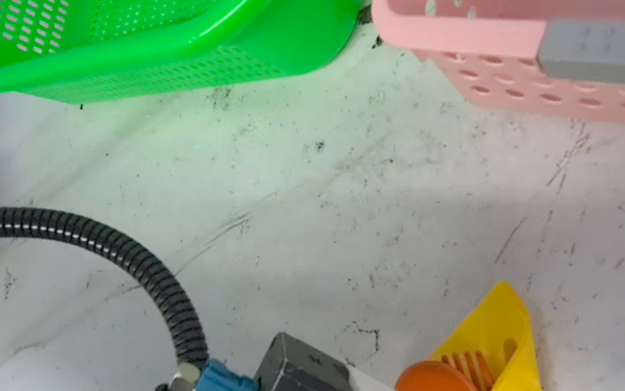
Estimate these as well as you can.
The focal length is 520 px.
Question: Who's farther from the camera here, pixel (x=114, y=390) or pixel (x=537, y=154)?
Answer: pixel (x=114, y=390)

Question: In this image, is pixel (x=29, y=8) over 1000 mm away from the camera? (yes/no)
Answer: no

Question: camera to pixel (x=460, y=86) distance pls
Answer: 234 mm

